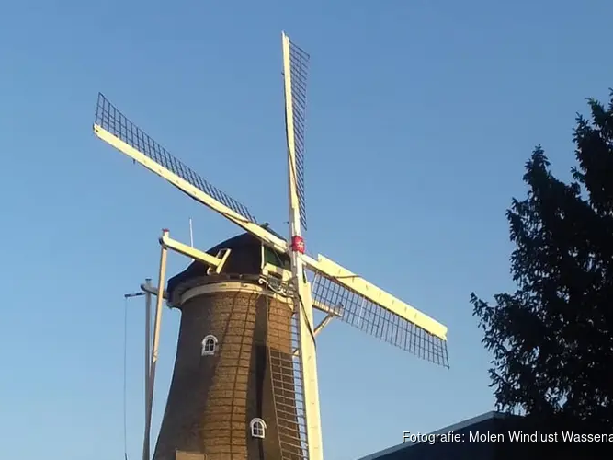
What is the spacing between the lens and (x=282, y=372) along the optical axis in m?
20.2

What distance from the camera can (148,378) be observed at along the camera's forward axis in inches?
784

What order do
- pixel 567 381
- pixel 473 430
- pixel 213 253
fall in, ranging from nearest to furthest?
pixel 567 381 → pixel 473 430 → pixel 213 253

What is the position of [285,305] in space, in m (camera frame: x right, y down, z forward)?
(-0.47, 1.67, 20.90)

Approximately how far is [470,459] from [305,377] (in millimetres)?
3826

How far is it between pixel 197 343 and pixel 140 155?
4.25m

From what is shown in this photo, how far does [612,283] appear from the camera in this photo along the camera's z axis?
14.8m

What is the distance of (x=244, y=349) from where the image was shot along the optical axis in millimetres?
20099

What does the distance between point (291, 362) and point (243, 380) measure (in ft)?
3.87

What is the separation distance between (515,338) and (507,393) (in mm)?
900

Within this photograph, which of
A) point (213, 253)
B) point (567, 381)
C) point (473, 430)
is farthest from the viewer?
point (213, 253)

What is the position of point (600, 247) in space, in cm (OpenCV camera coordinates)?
(467, 28, 1509)

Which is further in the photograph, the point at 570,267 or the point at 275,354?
the point at 275,354

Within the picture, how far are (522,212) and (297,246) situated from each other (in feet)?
19.5

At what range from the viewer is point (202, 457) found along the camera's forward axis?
741 inches

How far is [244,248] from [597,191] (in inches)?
325

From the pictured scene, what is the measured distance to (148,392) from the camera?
19.8m

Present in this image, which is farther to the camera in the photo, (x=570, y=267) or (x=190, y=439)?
(x=190, y=439)

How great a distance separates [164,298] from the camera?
70.5 ft

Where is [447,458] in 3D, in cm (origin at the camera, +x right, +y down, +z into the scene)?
(271, 440, 1826)

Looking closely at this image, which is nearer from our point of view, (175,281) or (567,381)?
(567,381)

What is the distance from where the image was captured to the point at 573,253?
51.1 ft

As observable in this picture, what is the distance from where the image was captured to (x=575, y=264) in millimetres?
15161
